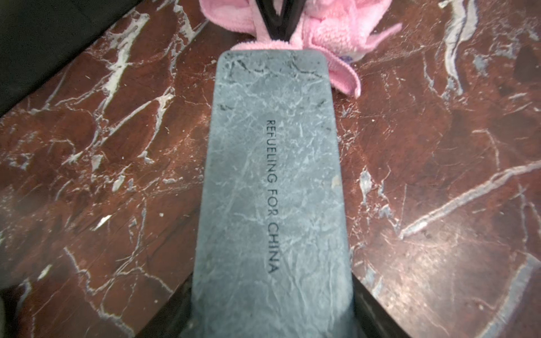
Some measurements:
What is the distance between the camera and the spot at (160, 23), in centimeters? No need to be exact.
20 centimeters.
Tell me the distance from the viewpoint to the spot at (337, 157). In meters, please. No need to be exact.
0.09 meters.
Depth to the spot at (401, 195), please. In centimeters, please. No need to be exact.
11 centimeters.
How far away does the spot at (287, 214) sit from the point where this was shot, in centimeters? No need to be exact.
8 centimeters.
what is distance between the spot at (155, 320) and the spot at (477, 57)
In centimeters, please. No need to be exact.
23 centimeters.
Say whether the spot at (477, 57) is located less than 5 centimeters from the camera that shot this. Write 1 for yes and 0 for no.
0
